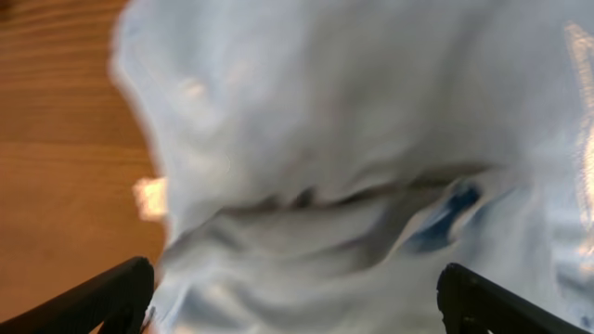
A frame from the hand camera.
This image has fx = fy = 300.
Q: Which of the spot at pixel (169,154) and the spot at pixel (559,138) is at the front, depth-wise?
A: the spot at pixel (559,138)
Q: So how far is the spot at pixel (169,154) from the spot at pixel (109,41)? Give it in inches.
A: 2.9 inches
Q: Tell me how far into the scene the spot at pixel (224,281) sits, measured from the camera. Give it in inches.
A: 7.8 inches
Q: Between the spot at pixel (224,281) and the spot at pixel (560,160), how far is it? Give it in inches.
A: 7.5 inches
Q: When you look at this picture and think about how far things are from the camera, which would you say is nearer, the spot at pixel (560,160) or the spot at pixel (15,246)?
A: the spot at pixel (560,160)
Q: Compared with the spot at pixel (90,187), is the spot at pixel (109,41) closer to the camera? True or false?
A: true
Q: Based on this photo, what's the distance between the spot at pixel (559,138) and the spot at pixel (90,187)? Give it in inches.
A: 11.1 inches
